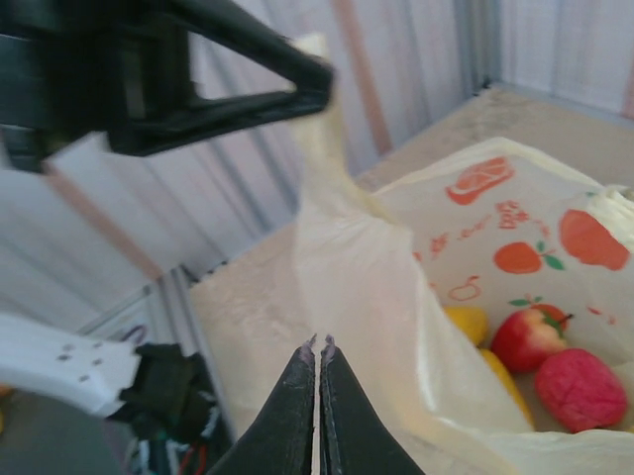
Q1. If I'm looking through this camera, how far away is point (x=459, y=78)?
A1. 81.2 centimeters

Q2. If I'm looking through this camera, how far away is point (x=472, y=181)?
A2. 31.0 centimeters

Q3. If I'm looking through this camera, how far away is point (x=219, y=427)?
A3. 48.7 centimeters

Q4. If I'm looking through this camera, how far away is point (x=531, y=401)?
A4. 38.2 centimeters

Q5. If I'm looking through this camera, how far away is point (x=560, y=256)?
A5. 35.2 centimeters

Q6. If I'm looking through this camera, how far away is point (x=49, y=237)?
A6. 61.4 centimeters

